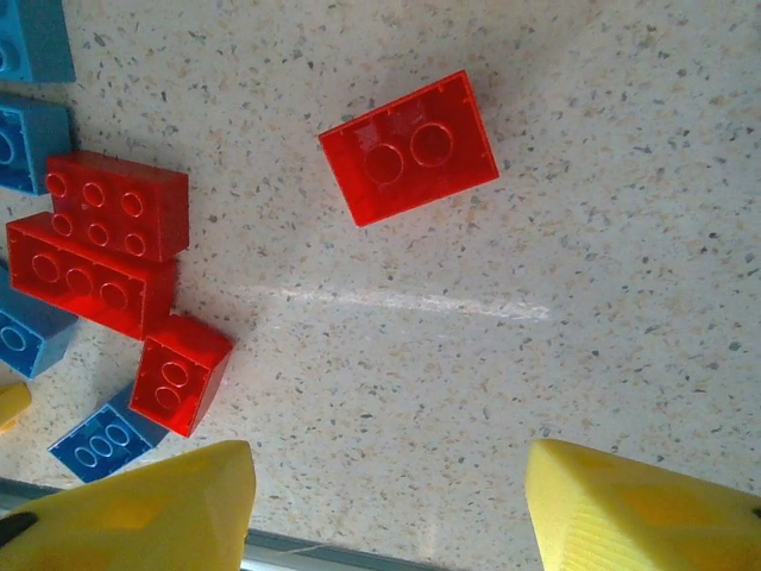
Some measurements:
Input: If the small red plastic brick near 117,205 slides right in the image, does the sideways gap between it and the small red lego near 416,151 get smaller?
A: no B: yes
Output: B: yes
Input: Relative to the gripper in the camera image, which side does the small red plastic brick near 117,205 occupy, left or right?
A: left B: right
Output: A: left
